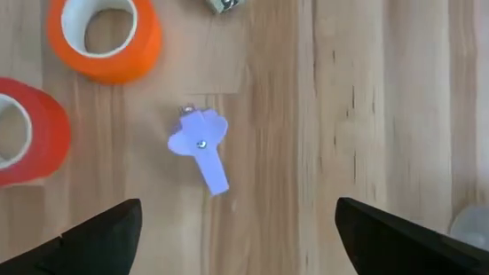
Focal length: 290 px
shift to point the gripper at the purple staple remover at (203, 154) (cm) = 1.8 to the left / 0.4 up
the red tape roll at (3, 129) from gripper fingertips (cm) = 17.4
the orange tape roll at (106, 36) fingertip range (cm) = 15.2
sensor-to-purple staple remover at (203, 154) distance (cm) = 15.6
